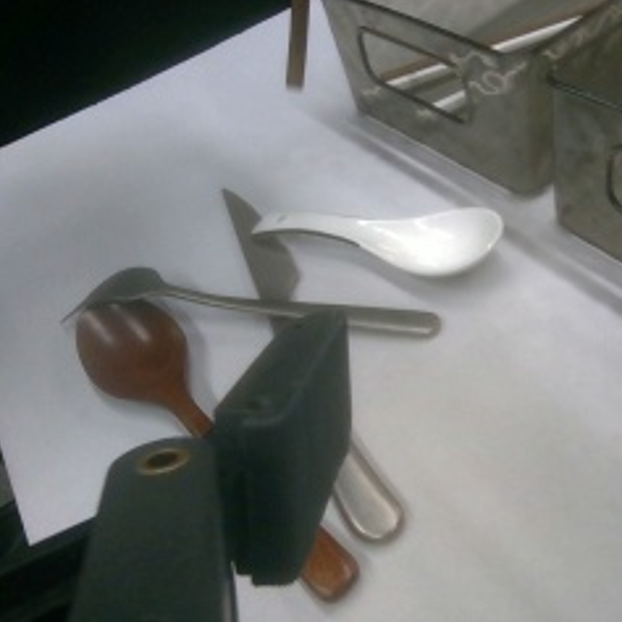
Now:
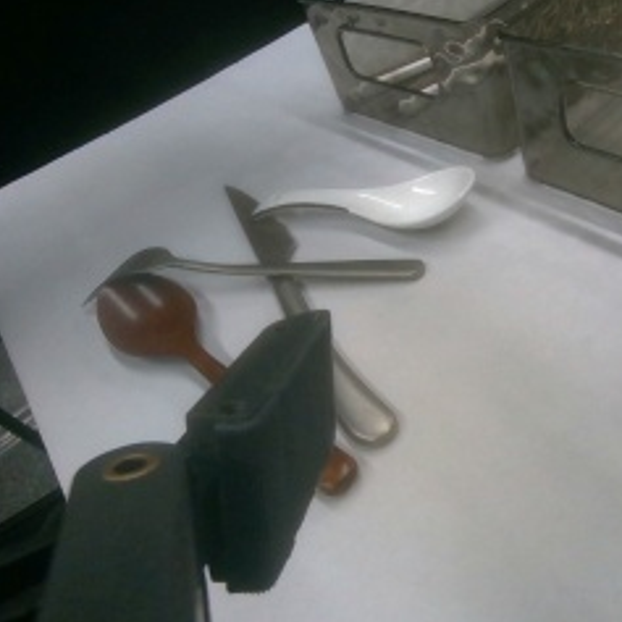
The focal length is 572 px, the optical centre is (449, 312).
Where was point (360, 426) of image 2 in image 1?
[366, 521]
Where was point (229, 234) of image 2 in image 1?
[226, 256]
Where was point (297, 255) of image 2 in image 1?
[301, 291]
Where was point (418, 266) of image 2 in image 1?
[434, 321]
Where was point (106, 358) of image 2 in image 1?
[84, 390]
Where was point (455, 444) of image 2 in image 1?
[465, 550]
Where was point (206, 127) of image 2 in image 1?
[204, 111]
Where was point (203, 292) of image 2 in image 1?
[194, 326]
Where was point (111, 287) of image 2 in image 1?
[92, 310]
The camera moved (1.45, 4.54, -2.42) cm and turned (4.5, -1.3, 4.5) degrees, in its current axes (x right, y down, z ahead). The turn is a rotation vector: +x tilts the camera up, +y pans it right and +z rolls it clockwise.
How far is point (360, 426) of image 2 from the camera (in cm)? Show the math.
Same point in image 1: (366, 521)
Lens distortion: small
Without the rotation = (366, 521) rotated by (-4.5, 1.3, -4.5) degrees = (396, 578)
Shift in y = 578 − 426 = 152 px
Pixels from centre = 578 − 312 = 266 px
Depth = (focal length × move down − pixels from centre × move ahead) ÷ shift = (572 × 4.54 − 266 × (-2.42)) ÷ 152 = (2596.88 − (-643.72)) ÷ 152 = 3240.6 ÷ 152 = 21.3 cm
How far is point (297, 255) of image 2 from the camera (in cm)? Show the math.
Same point in image 1: (301, 291)
Lens distortion: small
Without the rotation = (301, 291) rotated by (-4.5, 1.3, -4.5) degrees = (315, 347)
Shift in y = 347 − 255 = 92 px
Pixels from centre = 347 − 312 = 35 px
Depth = (focal length × move down − pixels from centre × move ahead) ÷ shift = (572 × 4.54 − 35 × (-2.42)) ÷ 92 = (2596.88 − (-84.7)) ÷ 92 = 2681.58 ÷ 92 = 29.1 cm
